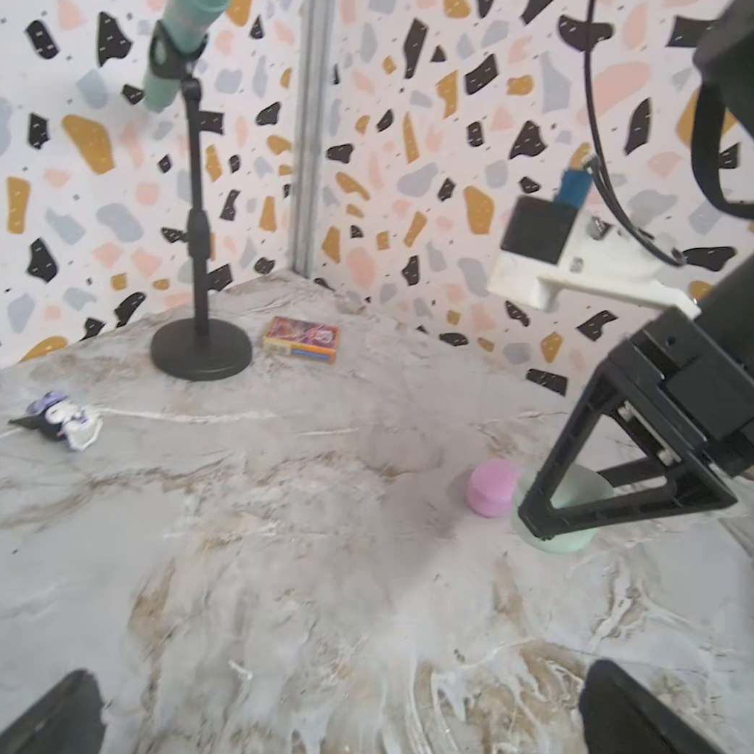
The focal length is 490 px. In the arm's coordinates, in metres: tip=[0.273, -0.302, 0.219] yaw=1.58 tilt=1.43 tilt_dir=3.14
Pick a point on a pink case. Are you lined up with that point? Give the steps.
Pink case: pixel (491, 486)
Spot straight below the gripper: below the picture
Error right in the picture ≈ 0.158 m
Error up in the picture ≈ 0.271 m
Picture right, in the arm's axes = (cos(yaw), sin(yaw)) = (cos(1.58), sin(1.58)) = (-0.009, 1.000)
Picture up, in the arm's axes = (-sin(yaw), cos(yaw)) = (-1.000, -0.009)
Move = error right × picture right + error up × picture up = 0.158 × (-0.009, 1.000) + 0.271 × (-1.000, -0.009) = (-0.272, 0.156) m
Goal = tip + move = (0.273, -0.302) + (-0.272, 0.156) = (0.001, -0.146) m
Distance to move = √((-0.272)² + 0.156²) = 0.314 m
Lined up (within 0.02 m)? 0.314 ≥ 0.02, so no
